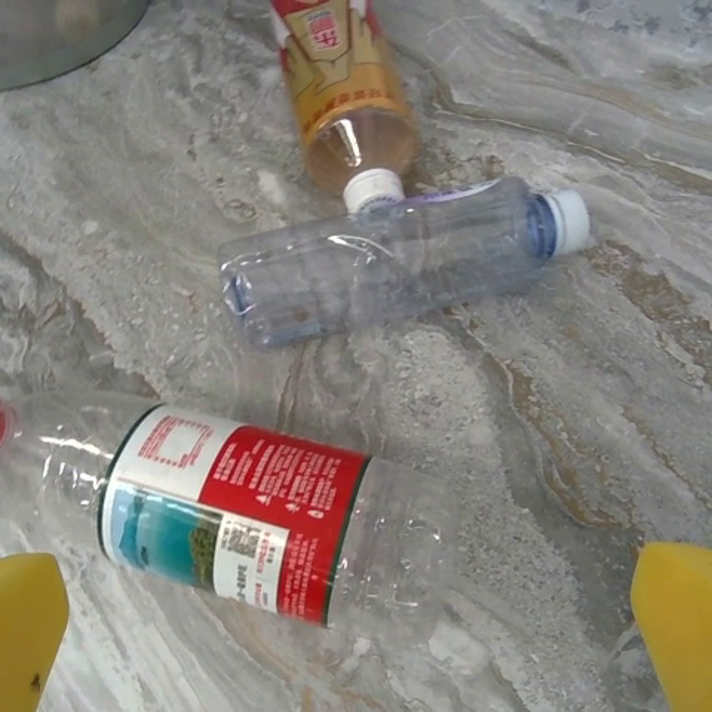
Operator: Please say distance from gripper finger tip until the orange-labelled bottle @ <338, 80>.
a) 13.1 centimeters
b) 6.0 centimeters
c) 28.2 centimeters
d) 2.8 centimeters
Robot: c)
Operator: Please say distance from gripper finger tip until the red-labelled bottle @ <238, 521>.
a) 11.7 centimeters
b) 17.3 centimeters
Robot: a)
